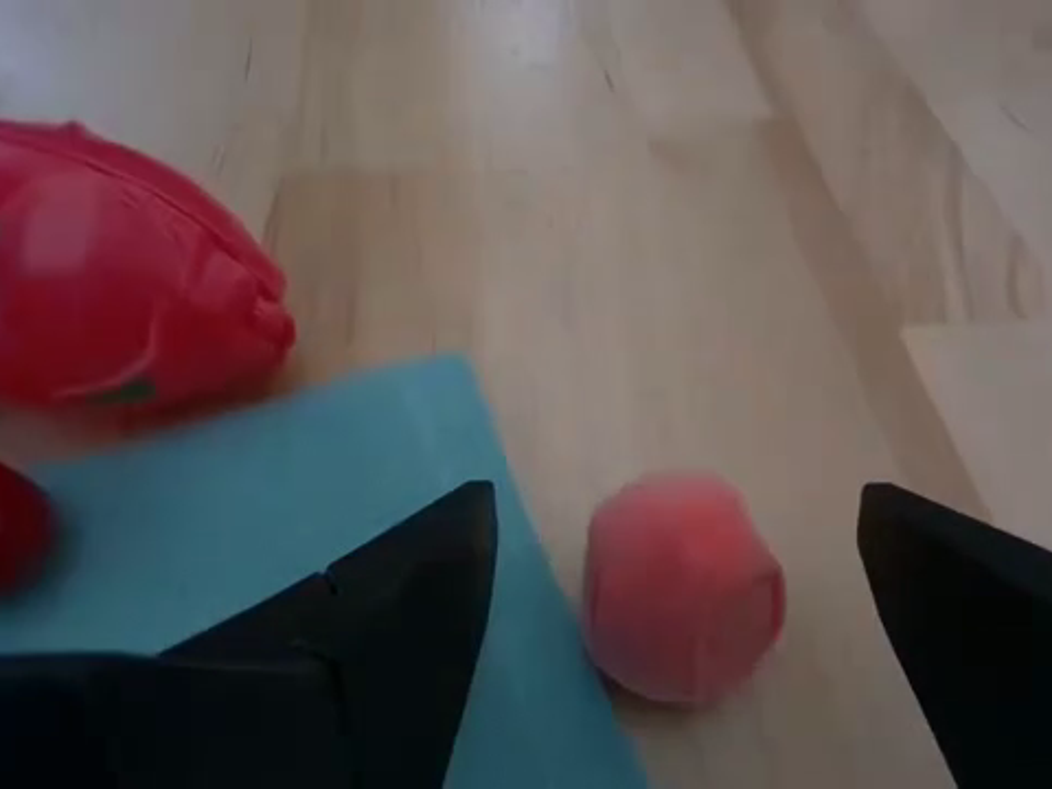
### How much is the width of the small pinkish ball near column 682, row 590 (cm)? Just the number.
2.9

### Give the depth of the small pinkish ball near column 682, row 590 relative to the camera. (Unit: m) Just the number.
0.098

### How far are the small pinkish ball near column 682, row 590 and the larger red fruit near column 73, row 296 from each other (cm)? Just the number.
9.8

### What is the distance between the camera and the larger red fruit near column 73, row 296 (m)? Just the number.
0.103

